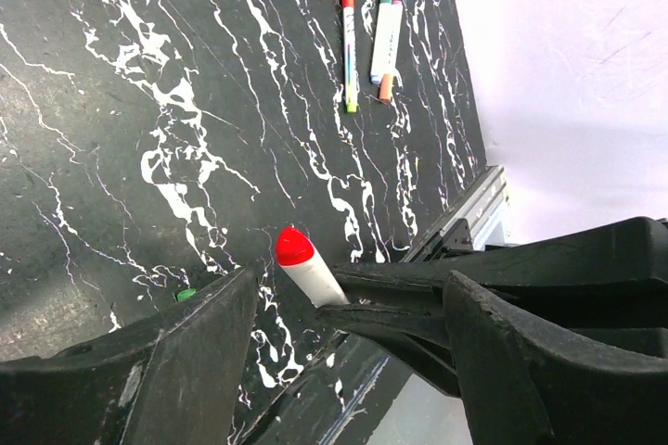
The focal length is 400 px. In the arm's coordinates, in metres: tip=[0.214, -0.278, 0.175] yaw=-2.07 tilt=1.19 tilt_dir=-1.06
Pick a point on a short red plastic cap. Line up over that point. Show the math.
Short red plastic cap: at (292, 246)
Spot straight below the gripper: (144, 262)
Offset right in the image: about -0.026 m, after correcting for the viewing angle (in raw pixels, the point is right of the landing spot)
Offset up in the image: about 0.012 m
Image right, in the arm's axes = (cos(yaw), sin(yaw)) = (cos(-2.07), sin(-2.07)) = (-0.479, -0.878)
Image up, in the arm's axes = (-sin(yaw), cos(yaw)) = (0.878, -0.479)
Move = offset right * image right + offset up * image up = -0.026 * (-0.479, -0.878) + 0.012 * (0.878, -0.479) = (0.023, 0.017) m
Target = tip + move = (0.214, -0.278) + (0.023, 0.017) = (0.237, -0.261) m
Distance to move = sqrt(0.023^2 + 0.017^2) = 0.029 m
Lined up before moving (within 0.02 m)? 0.029 >= 0.02, so no
